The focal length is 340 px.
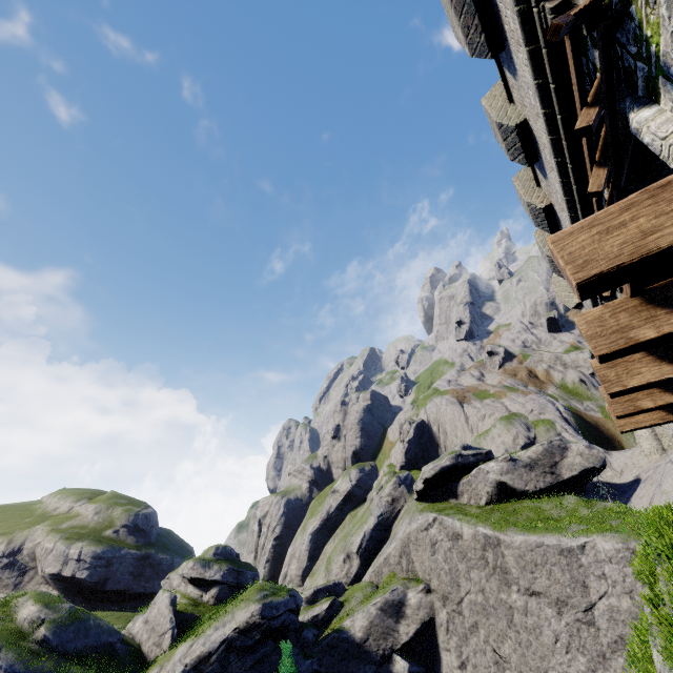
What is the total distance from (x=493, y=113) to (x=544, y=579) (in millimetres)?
29770

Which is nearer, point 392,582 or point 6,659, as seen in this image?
point 6,659

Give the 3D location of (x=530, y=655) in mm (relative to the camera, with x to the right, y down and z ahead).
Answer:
(13630, 22422, 23641)

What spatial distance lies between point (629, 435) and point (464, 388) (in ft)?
87.1

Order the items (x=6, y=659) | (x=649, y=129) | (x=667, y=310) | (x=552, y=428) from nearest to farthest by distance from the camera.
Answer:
(x=667, y=310) < (x=649, y=129) < (x=6, y=659) < (x=552, y=428)

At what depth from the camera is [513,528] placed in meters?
27.5

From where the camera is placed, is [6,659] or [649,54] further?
[6,659]

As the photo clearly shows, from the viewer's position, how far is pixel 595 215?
2.58 metres

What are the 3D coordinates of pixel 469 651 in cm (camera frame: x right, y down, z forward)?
(1103, 2612, 2791)

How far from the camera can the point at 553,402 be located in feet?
180

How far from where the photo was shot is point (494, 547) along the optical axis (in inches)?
1091

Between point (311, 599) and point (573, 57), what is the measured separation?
4484cm

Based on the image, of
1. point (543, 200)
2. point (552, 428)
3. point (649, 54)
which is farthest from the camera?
point (552, 428)

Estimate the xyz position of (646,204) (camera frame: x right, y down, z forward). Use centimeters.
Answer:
(220, -94, 239)

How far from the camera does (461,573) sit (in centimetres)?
2977

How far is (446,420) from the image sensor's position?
63.3m

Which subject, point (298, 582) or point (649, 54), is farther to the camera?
point (298, 582)

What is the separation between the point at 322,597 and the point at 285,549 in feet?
106

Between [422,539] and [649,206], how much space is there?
38100 millimetres

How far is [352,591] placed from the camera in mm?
36594

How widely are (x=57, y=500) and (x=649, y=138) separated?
270ft

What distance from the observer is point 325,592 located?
120ft

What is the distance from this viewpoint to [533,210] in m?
10.5
